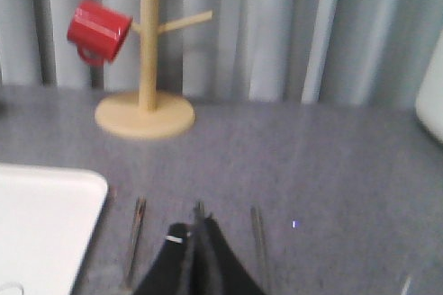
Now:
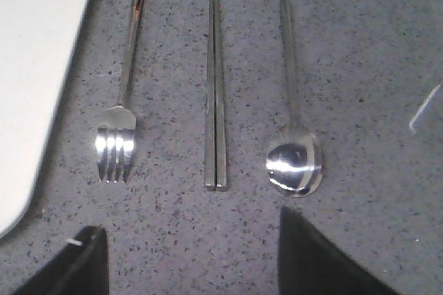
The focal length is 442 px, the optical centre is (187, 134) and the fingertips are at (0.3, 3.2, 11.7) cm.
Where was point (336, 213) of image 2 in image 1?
out of view
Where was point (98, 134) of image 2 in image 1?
out of view
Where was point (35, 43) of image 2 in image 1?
[58, 239]
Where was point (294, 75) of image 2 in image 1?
[265, 263]
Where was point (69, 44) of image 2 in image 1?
[85, 240]
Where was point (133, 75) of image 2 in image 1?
[135, 264]
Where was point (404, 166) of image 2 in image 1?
out of view
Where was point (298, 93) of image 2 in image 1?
[269, 276]
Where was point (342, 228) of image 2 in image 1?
out of view
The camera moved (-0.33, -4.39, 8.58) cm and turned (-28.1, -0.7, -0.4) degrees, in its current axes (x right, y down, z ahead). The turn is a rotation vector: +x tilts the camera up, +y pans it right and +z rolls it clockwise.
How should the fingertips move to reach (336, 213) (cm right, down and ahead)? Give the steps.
In image 1: out of view, so can't triangulate
Estimated depth ≈ 27.1 cm
Right of the camera = (x - centre x) * depth / focal length = (336 - 187) * 27.1 / 442 = 9.1 cm
Down from the camera = (y - centre y) * depth / focal length = (213 - 134) * 27.1 / 442 = 4.8 cm
From the fingertips = (right, down, depth) - fingertips = (9.1, 4.8, 27.1) - (0.3, 3.2, 11.7) = (8.8, 1.6, 15.4) cm
Would closing now pinch that exact spot? no
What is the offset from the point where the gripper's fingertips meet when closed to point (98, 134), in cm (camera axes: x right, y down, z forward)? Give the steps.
In image 1: out of view, so can't triangulate
Estimated depth ≈ 29.1 cm
Right of the camera = (x - centre x) * depth / focal length = (98 - 187) * 29.1 / 442 = -5.9 cm
Down from the camera = (y - centre y) * depth / focal length = (134 - 134) * 29.1 / 442 = 0.0 cm
From the fingertips = (right, down, depth) - fingertips = (-5.9, 0.0, 29.1) - (0.3, 3.2, 11.7) = (-6.2, -3.2, 17.4) cm
Would closing now pinch that exact spot? no
